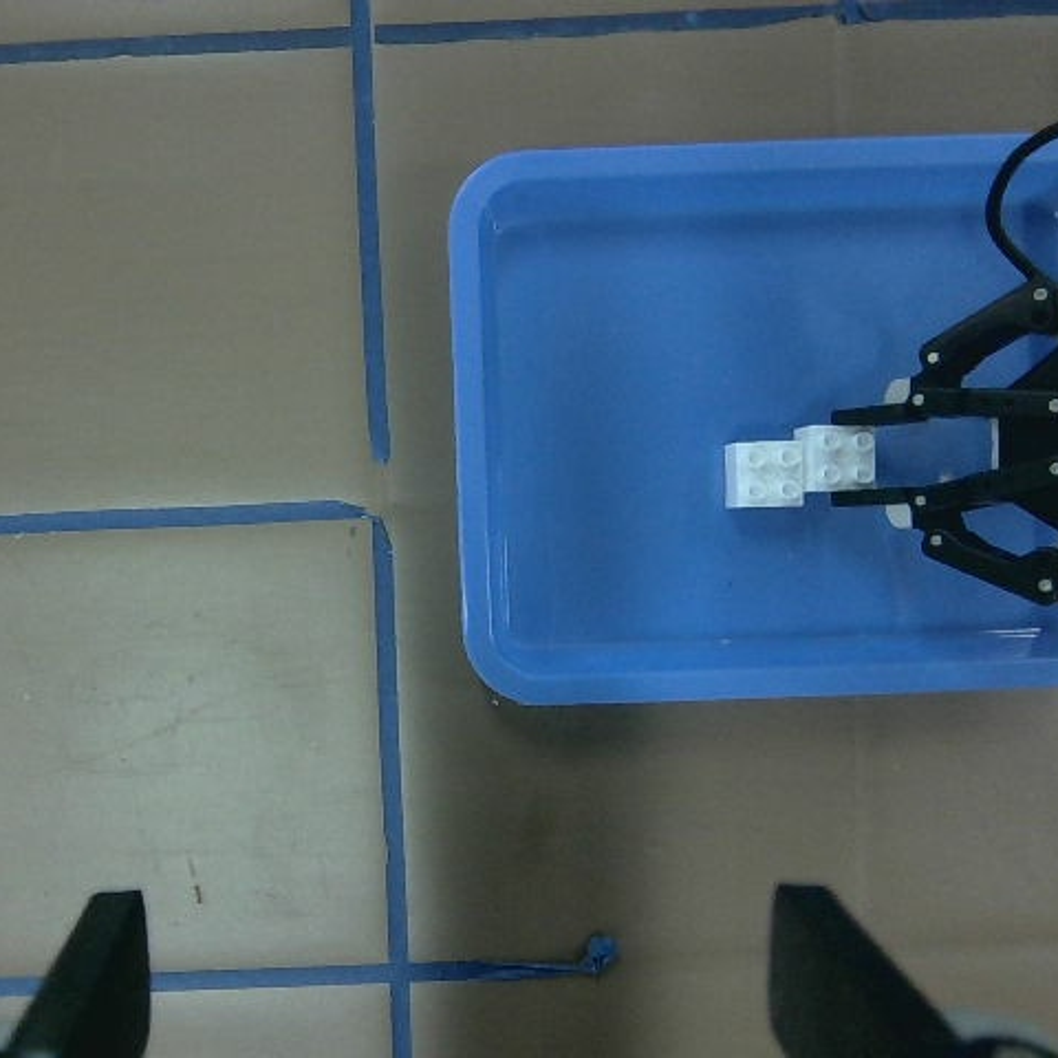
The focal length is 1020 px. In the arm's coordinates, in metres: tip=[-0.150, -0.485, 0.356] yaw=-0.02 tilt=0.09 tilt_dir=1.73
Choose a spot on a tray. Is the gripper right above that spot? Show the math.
Tray: at (472, 441)
Where the gripper would land: (422, 635)
Offset right in the picture ≈ 0.024 m
Offset up in the picture ≈ 0.097 m
Picture right, in the arm's axes = (cos(yaw), sin(yaw)) = (cos(-0.02), sin(-0.02)) = (1.000, -0.020)
Picture up, in the arm's axes = (-sin(yaw), cos(yaw)) = (0.020, 1.000)
Move = offset right × picture right + offset up × picture up = 0.024 × (1.000, -0.020) + 0.097 × (0.020, 1.000) = (0.026, 0.097) m
New position = tip + move = (-0.150, -0.485) + (0.026, 0.097) = (-0.124, -0.388) m
Distance to move = √(0.026² + 0.097²) = 0.100 m
Lined up (within 0.02 m)? 0.100 ≥ 0.02, so no
